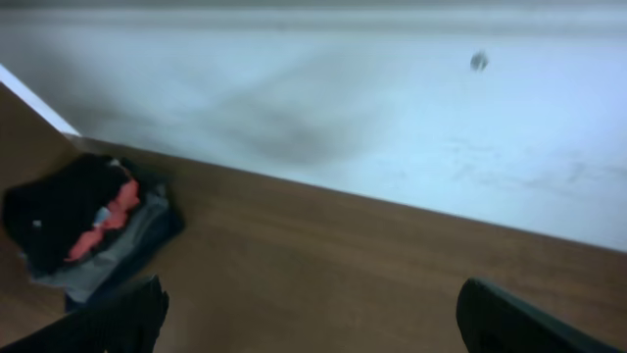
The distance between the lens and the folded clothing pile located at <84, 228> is 58.1cm.
